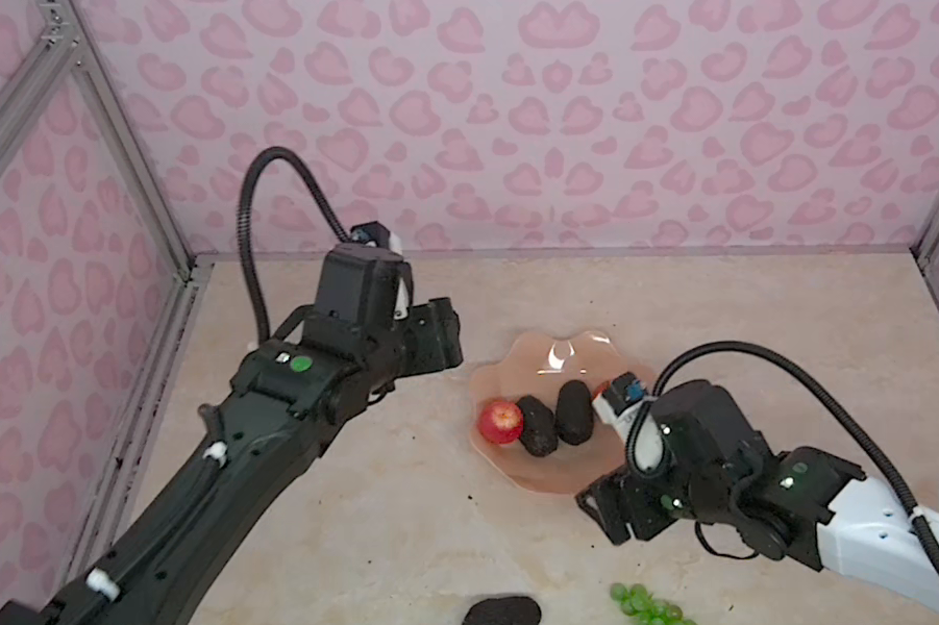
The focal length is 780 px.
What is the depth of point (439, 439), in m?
1.025
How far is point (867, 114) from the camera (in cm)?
107.9
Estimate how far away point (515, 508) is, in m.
0.957
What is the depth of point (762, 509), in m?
0.593
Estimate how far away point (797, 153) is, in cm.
112.8
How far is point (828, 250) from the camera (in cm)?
125.8
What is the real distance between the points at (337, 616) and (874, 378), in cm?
77.3
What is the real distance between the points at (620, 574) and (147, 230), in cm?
85.2
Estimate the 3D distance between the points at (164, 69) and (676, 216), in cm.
75.6
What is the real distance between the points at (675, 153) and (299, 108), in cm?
53.4
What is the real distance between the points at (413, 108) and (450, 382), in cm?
38.0
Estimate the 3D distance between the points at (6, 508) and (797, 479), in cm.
83.7
